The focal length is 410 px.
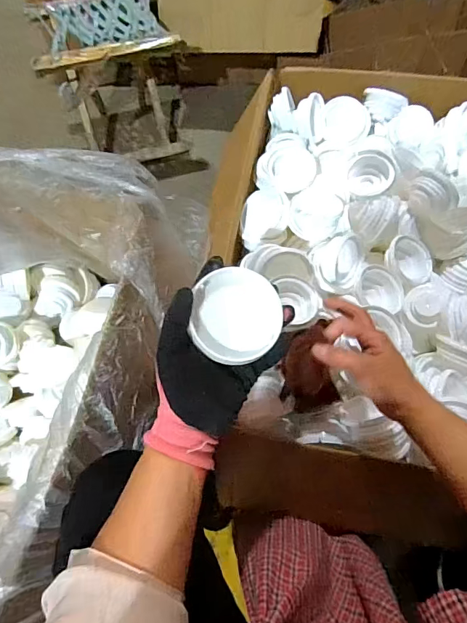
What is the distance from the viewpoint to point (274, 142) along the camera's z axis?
0.771 m

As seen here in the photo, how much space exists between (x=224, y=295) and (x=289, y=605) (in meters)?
0.342

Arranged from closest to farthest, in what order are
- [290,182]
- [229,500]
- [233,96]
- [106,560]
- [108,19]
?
[106,560] → [229,500] → [290,182] → [108,19] → [233,96]

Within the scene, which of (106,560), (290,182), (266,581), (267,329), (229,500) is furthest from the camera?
(290,182)

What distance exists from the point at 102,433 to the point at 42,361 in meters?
0.382

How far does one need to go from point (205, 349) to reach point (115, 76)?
48.57 inches

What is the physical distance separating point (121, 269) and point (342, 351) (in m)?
0.342

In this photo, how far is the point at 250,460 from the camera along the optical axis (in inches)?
24.93

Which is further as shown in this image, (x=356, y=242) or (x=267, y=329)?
(x=356, y=242)

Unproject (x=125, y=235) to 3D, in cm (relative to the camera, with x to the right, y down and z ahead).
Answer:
(-16.4, -11.5, 62.5)

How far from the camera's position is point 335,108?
2.484 ft

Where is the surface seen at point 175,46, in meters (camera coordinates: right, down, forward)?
(-0.125, -0.568, 0.889)

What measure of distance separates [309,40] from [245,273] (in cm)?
89.1

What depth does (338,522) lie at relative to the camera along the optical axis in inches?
25.26

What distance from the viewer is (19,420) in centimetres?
79.7

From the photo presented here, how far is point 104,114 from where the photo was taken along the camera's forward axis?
3.905 feet

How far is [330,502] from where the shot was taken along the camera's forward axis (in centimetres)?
64.5

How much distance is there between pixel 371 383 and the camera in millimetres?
402

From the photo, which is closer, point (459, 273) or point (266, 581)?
point (266, 581)

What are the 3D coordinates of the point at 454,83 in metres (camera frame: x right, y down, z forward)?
(0.391, -0.404, 0.732)

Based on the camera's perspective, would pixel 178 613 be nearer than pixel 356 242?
Yes

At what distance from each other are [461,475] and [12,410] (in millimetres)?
773

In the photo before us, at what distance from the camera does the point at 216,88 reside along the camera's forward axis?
125.9 centimetres
